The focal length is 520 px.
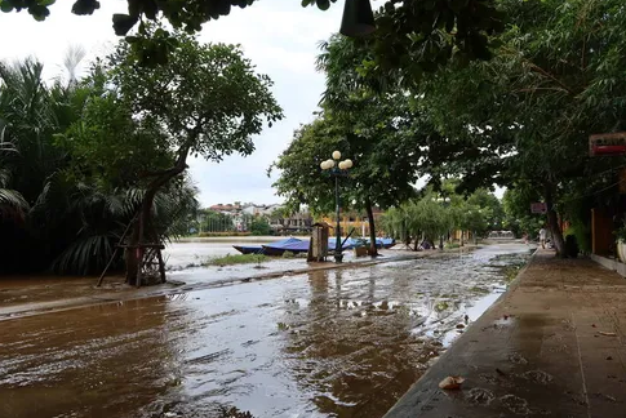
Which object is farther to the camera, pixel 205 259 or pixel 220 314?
pixel 205 259

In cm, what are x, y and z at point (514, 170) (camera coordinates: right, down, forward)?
(654, -123, 1717)

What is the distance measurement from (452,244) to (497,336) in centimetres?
4788

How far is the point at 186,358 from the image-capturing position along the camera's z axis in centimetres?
552

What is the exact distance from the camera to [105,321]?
26.0ft

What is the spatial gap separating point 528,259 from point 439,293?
13484 millimetres

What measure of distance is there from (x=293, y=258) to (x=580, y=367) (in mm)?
20221

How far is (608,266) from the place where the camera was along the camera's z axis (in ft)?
51.9

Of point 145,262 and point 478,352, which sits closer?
point 478,352

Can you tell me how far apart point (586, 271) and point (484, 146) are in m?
5.83

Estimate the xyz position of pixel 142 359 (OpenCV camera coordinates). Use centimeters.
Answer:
(-181, 160, 547)

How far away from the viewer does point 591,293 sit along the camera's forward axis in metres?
9.57

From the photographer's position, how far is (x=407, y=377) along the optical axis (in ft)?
15.9

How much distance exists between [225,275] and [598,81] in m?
10.5

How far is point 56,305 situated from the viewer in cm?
950

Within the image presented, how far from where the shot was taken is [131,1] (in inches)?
133

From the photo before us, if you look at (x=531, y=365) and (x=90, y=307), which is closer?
(x=531, y=365)

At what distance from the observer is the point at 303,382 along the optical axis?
4.65 meters

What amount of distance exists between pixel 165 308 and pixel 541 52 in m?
9.31

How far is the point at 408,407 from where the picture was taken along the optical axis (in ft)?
11.4

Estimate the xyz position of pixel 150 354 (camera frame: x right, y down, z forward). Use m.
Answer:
(-1.80, 1.61, 5.70)

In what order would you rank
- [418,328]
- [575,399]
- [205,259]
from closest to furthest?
1. [575,399]
2. [418,328]
3. [205,259]

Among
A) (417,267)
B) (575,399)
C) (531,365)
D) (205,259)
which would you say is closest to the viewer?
(575,399)
